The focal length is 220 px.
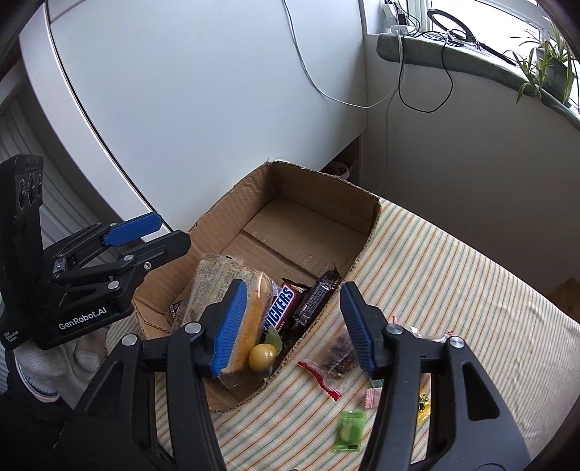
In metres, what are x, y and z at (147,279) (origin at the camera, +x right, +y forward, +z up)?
(-0.162, 0.210, -0.057)

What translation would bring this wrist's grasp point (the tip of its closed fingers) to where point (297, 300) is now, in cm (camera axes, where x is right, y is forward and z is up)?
(0.5, 8.1, -3.3)

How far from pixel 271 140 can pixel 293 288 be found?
277 mm

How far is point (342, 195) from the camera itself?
25.1cm

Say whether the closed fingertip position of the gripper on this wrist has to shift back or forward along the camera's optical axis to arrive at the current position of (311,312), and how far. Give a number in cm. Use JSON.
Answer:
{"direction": "forward", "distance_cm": 5.7}

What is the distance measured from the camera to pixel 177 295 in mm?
251

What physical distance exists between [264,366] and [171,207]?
248 millimetres

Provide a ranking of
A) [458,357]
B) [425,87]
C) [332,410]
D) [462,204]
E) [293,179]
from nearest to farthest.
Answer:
[458,357] → [332,410] → [293,179] → [425,87] → [462,204]

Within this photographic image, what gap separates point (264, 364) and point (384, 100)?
0.646 metres

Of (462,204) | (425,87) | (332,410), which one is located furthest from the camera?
(462,204)

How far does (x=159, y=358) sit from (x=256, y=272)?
130 mm

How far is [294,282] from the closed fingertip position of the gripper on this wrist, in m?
0.102

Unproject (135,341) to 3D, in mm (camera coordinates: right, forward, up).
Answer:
(-58, 61, -42)

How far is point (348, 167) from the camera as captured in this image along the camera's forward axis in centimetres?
73.6

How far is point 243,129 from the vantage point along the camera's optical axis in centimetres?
32.6

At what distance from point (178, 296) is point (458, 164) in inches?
27.07

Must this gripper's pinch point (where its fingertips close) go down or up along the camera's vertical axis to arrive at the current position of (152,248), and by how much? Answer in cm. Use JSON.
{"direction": "up", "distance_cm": 2.4}

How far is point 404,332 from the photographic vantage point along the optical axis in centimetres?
7.0

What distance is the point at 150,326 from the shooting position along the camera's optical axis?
190mm

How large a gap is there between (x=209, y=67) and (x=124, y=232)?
23.3 centimetres

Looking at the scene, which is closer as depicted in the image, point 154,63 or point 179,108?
point 154,63

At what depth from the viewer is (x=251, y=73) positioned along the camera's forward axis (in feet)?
0.913

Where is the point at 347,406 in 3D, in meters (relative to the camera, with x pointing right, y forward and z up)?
(0.053, 0.155, -0.166)

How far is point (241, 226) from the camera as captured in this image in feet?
0.987

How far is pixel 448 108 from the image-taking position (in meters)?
0.387

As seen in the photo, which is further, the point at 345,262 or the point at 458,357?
the point at 345,262

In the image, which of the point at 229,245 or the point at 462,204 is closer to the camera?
the point at 229,245
